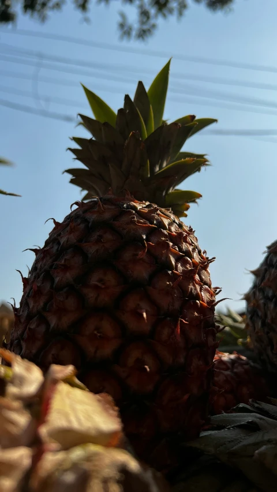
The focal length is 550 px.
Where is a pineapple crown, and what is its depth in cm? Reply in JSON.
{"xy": [138, 149], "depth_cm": 34.8}
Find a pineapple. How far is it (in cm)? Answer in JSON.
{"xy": [128, 278], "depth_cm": 27.9}
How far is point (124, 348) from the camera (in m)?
0.268
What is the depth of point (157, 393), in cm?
26.6
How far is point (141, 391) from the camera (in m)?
0.263
